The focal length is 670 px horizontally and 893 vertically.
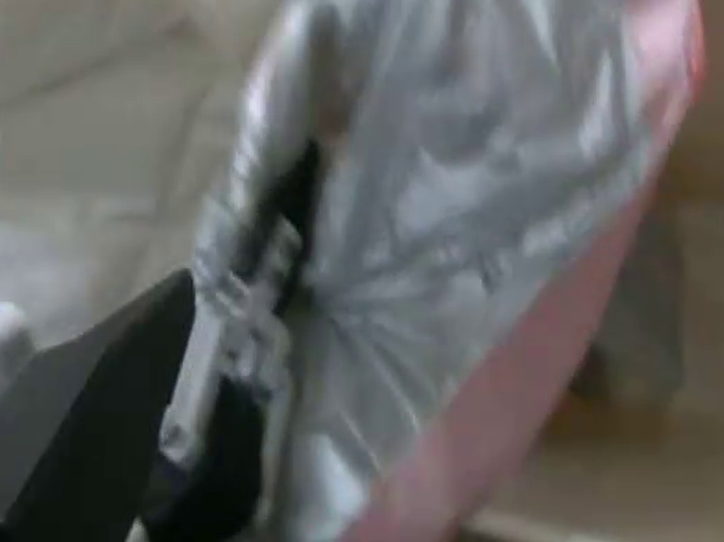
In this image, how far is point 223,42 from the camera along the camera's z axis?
0.441 m

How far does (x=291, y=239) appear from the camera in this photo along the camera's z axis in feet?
0.842

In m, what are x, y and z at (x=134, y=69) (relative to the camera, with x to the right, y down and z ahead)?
(-0.142, -0.096, 0.431)

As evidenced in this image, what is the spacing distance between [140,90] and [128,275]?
0.090 metres

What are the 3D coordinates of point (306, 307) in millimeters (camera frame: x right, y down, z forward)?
(-20, 10, 259)

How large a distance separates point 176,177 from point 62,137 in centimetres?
7.1

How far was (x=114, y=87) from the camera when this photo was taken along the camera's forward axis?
0.427 meters

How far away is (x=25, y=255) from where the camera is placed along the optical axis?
416 mm

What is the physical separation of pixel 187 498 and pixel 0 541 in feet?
0.489

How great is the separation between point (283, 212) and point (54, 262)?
0.230 meters

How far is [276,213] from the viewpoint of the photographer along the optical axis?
25.5cm

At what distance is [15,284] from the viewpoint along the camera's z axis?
413 millimetres

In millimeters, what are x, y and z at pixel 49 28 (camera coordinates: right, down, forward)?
(-169, -100, 374)

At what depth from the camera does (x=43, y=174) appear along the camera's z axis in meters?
0.420

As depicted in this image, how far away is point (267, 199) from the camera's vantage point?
25.4 centimetres

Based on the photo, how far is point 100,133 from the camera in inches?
16.89
